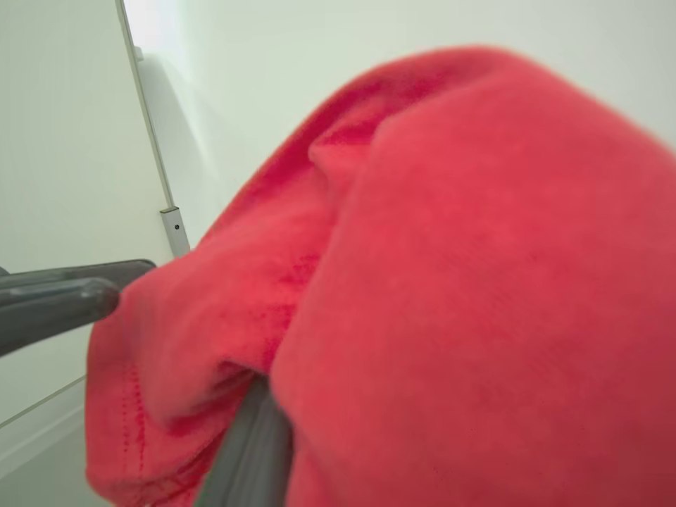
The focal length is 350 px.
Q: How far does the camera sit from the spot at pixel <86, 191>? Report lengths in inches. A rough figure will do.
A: About 25 in.
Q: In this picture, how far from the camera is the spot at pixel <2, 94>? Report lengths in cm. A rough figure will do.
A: It's about 52 cm away.
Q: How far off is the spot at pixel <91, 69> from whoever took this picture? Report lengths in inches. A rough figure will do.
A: It's 25 in away.
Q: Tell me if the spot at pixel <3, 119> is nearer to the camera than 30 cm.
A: Nope.
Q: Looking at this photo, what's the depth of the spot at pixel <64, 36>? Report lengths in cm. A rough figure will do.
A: Roughly 58 cm from the viewpoint.
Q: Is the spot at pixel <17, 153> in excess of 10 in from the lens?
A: Yep.
